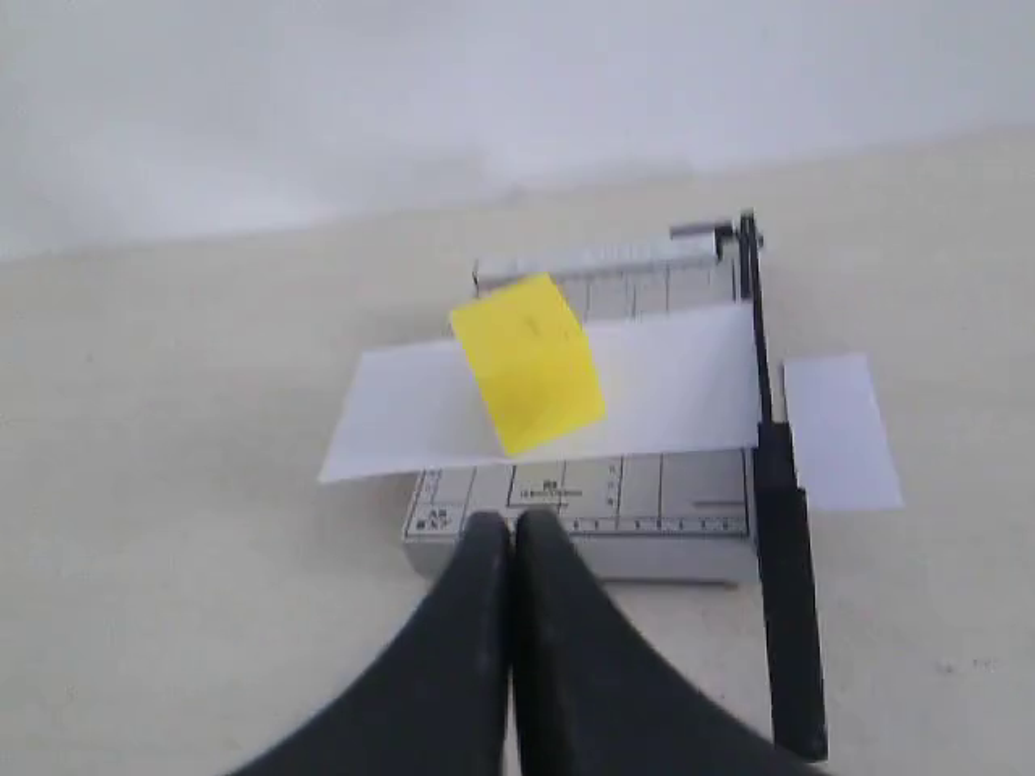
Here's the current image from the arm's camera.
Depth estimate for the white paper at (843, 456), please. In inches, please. 16.4 inches
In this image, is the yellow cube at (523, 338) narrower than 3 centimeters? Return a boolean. False
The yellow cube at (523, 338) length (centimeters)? 8.4 centimeters
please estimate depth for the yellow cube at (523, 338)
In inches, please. 15.8 inches
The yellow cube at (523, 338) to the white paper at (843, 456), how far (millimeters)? 178 millimeters
